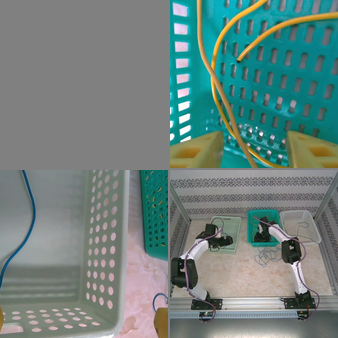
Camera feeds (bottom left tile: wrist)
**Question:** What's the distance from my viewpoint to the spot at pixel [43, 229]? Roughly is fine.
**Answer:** 20 centimetres from the camera.

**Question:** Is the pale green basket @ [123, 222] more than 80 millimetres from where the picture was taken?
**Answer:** yes

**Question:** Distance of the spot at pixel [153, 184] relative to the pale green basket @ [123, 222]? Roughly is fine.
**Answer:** Best guess: 14 centimetres.

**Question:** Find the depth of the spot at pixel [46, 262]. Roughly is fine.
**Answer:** 20 centimetres, roughly.

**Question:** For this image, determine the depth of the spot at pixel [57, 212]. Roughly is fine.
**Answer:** The spot at pixel [57, 212] sits about 21 centimetres away.

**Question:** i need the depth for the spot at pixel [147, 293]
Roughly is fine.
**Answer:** It's about 28 centimetres away.

